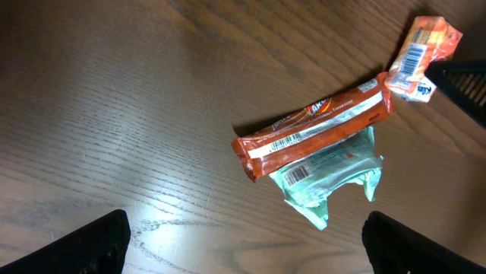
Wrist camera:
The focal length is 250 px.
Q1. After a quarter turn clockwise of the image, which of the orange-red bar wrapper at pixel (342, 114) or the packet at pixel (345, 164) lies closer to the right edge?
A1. the orange-red bar wrapper

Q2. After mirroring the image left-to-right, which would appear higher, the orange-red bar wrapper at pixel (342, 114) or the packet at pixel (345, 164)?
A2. the orange-red bar wrapper

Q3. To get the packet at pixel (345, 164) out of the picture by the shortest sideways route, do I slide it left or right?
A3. right

